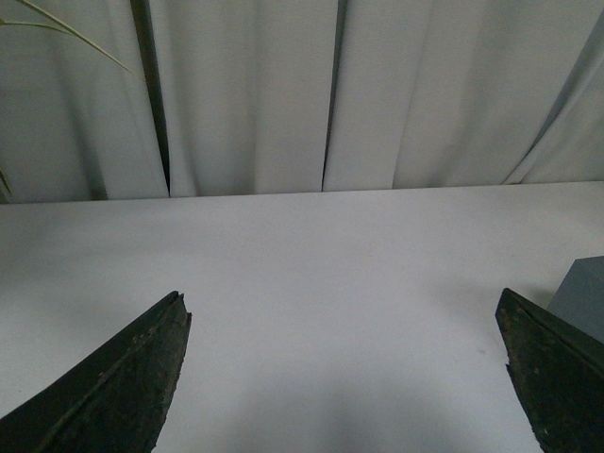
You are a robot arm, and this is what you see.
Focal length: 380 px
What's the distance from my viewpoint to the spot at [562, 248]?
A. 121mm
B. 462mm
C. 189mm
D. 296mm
B

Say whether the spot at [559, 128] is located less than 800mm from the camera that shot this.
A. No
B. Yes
B

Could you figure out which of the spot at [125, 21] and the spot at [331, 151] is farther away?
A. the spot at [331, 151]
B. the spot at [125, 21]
A

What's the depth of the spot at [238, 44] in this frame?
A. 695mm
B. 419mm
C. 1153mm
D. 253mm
B

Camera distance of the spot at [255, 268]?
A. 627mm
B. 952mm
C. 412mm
C

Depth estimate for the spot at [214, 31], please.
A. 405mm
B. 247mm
A

